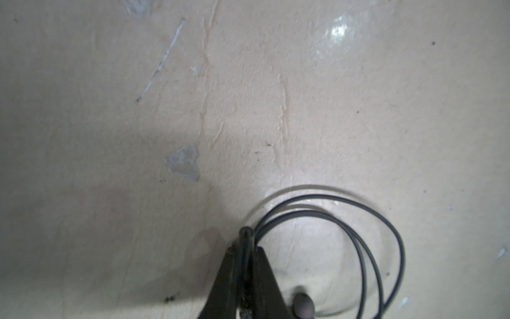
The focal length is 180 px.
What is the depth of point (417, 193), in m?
0.108
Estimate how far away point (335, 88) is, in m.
0.092
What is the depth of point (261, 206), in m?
0.095
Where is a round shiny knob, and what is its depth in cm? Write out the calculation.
Pixel: (303, 306)
Edge pixels: (293, 305), (314, 305)
Apparent size = 314 − 293 = 21 px
Actual size ≈ 1.1 cm
Depth = focal length × actual size ÷ apparent size = 180 × 1.1 ÷ 21 = 9.4 cm
